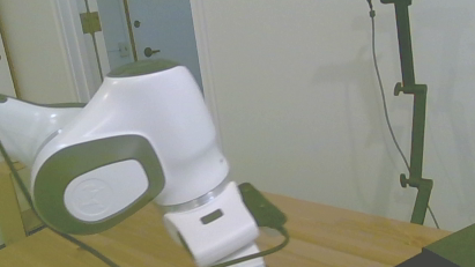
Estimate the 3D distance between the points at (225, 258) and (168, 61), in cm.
18.9
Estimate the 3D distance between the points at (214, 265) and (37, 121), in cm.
23.5
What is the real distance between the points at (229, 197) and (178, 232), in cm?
5.9
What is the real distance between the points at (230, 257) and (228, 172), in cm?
8.5
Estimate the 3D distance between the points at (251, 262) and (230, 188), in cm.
7.6
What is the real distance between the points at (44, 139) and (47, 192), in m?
0.079
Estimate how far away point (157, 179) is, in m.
0.401
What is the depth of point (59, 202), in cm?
37.3
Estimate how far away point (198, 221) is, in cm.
42.5
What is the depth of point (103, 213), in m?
0.385
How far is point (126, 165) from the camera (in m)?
0.383
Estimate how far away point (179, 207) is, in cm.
43.4
